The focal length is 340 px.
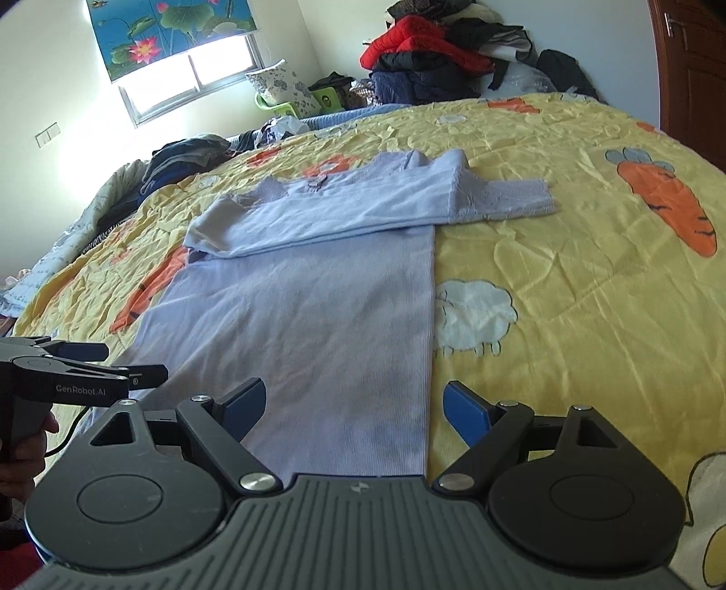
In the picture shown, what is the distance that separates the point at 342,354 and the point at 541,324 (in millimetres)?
117

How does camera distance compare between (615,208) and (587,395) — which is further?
(615,208)

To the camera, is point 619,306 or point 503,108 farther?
point 503,108

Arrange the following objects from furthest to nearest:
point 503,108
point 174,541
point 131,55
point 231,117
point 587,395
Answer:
point 231,117, point 131,55, point 503,108, point 587,395, point 174,541

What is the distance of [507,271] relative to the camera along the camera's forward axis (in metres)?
0.213

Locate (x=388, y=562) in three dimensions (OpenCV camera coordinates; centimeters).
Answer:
(0.4, 3.7, 3.8)

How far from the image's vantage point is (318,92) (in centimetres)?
217.1

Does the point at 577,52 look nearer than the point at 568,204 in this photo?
No

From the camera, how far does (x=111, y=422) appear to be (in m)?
0.067

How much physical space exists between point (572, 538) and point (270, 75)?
2542mm

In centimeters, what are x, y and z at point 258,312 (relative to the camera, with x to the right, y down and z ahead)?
(-7.5, 0.7, 24.8)

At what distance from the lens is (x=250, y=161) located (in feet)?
2.424

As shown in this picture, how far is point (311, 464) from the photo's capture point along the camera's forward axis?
0.489 ft

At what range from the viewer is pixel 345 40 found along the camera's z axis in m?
2.107

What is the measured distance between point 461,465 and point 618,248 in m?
0.229

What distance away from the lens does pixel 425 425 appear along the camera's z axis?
0.493ft

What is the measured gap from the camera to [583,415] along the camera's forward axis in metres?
0.076

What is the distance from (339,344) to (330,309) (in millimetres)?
35

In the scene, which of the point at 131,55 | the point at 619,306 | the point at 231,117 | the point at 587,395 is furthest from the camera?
the point at 231,117

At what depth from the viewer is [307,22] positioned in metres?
2.167

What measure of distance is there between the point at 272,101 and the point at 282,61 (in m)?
0.401

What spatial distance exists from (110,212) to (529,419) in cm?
130.6

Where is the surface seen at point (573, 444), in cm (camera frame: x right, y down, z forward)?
(5.0, 3.3, 6.2)
